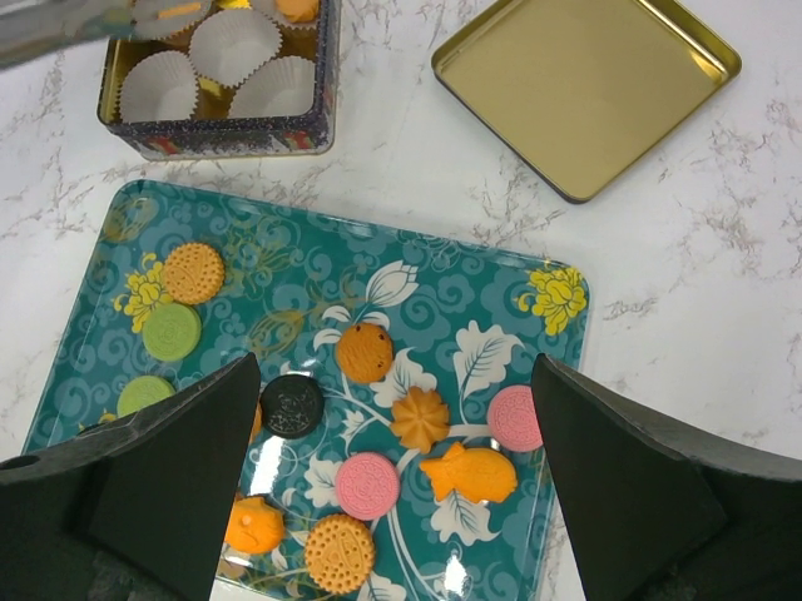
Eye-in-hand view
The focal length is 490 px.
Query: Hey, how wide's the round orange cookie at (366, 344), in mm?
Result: around 41 mm
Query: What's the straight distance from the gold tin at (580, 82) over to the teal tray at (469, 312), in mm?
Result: around 207 mm
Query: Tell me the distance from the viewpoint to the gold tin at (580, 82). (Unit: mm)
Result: around 385 mm
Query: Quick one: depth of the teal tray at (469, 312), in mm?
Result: around 356 mm
